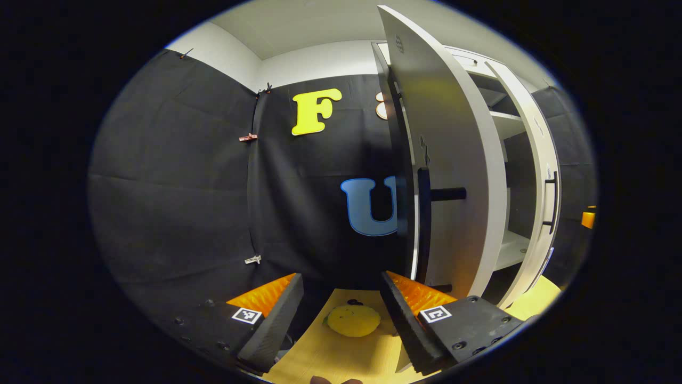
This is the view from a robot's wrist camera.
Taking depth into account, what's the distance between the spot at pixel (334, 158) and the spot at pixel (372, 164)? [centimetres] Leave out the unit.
19.5
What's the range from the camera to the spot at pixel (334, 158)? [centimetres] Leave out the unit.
84.1
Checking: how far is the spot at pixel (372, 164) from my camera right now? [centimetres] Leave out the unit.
81.3
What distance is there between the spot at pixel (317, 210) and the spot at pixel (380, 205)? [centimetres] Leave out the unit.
31.9
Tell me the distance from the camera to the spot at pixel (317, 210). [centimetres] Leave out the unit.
85.7
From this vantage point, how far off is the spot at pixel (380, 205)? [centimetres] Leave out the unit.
81.1
